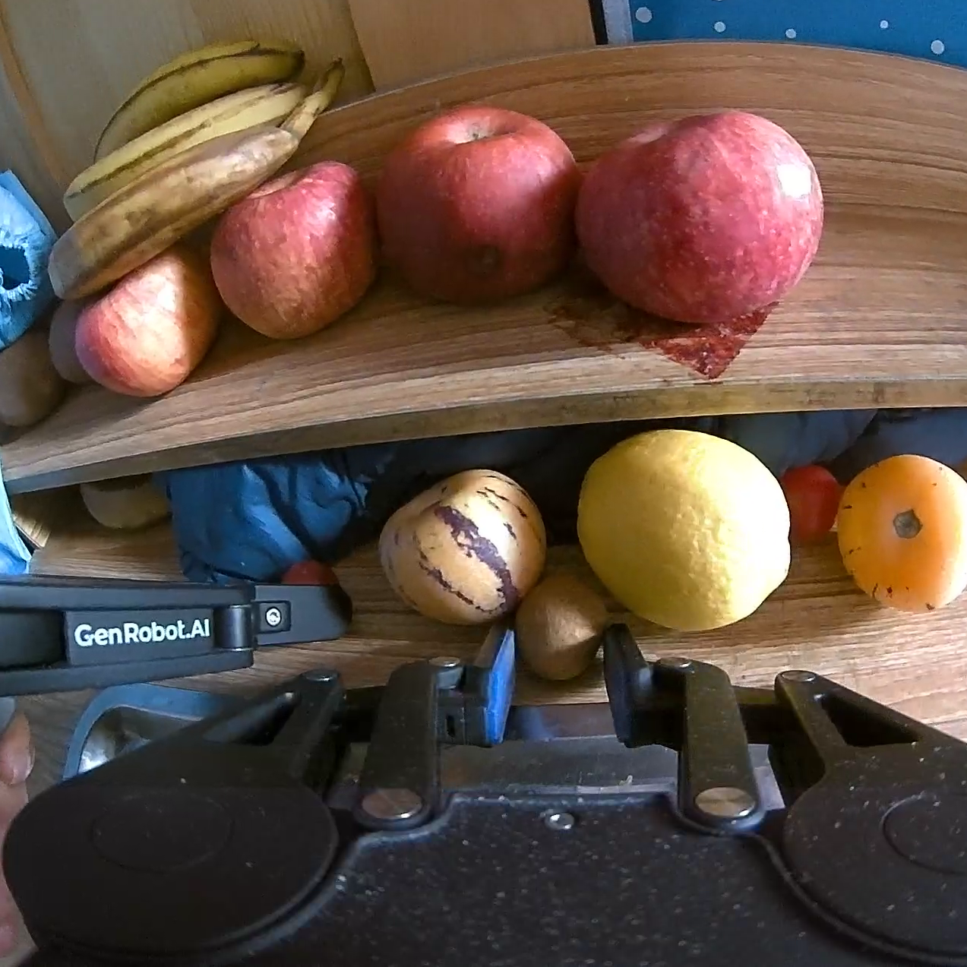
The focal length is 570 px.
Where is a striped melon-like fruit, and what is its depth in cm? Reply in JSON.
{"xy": [462, 546], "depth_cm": 15.2}
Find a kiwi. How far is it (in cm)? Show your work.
Pixel: (561, 626)
Edges: (537, 676), (581, 574)
Size in pixels = sqrt((581 - 537)^2 + (676 - 574)^2) = 111 px
Physical size ≈ 3.2 cm
Depth = focal length * physical size / size in pixels = 570 * 3.2 / 111 = 16.4 cm
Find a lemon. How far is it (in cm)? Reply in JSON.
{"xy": [683, 526], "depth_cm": 14.1}
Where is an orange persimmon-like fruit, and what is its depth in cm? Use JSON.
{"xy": [907, 531], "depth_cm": 13.9}
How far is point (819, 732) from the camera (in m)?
0.069
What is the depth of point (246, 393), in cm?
17.6
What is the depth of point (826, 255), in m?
0.165
